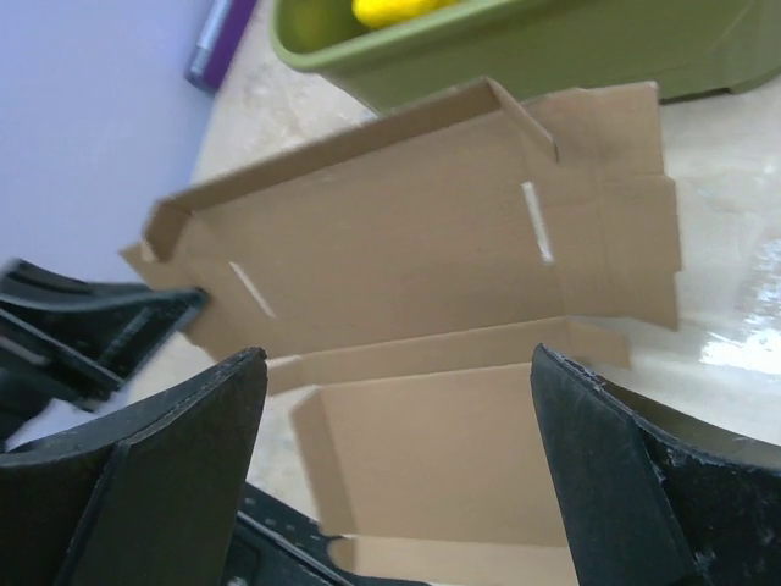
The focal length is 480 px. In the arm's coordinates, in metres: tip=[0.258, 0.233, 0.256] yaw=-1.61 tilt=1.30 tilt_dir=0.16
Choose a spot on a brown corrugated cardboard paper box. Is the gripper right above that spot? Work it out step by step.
Brown corrugated cardboard paper box: at (410, 249)
Going straight down, the gripper lands at: (602, 422)
Error right in the picture ≈ -0.054 m
Error up in the picture ≈ 0.088 m
Picture right, in the arm's axes = (cos(yaw), sin(yaw)) = (cos(-1.61), sin(-1.61)) = (-0.039, -0.999)
Picture up, in the arm's axes = (-sin(yaw), cos(yaw)) = (0.999, -0.039)
Move = error right · picture right + error up · picture up = -0.054 · (-0.039, -0.999) + 0.088 · (0.999, -0.039) = (0.090, 0.051) m
Goal = tip + move = (0.258, 0.233) + (0.090, 0.051) = (0.348, 0.284) m
Distance to move = √(0.090² + 0.051²) = 0.103 m
Lined up (within 0.02 m)? 0.103 ≥ 0.02, so no
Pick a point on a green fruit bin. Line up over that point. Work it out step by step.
Green fruit bin: at (538, 45)
Going straight down, the gripper lands at: (602, 422)
Error right in the picture ≈ 0.027 m (measured in the arm's xy plane; from this camera angle, the point appears left of the landing spot)
Error up in the picture ≈ 0.214 m
Picture right, in the arm's axes = (cos(yaw), sin(yaw)) = (cos(-1.61), sin(-1.61)) = (-0.039, -0.999)
Picture up, in the arm's axes = (-sin(yaw), cos(yaw)) = (0.999, -0.039)
Move = error right · picture right + error up · picture up = 0.027 · (-0.039, -0.999) + 0.214 · (0.999, -0.039) = (0.213, -0.035) m
Goal = tip + move = (0.258, 0.233) + (0.213, -0.035) = (0.471, 0.198) m
Distance to move = √(0.213² + (-0.035)²) = 0.216 m
Lined up before the move (within 0.02 m)? 0.216 ≥ 0.02, so no
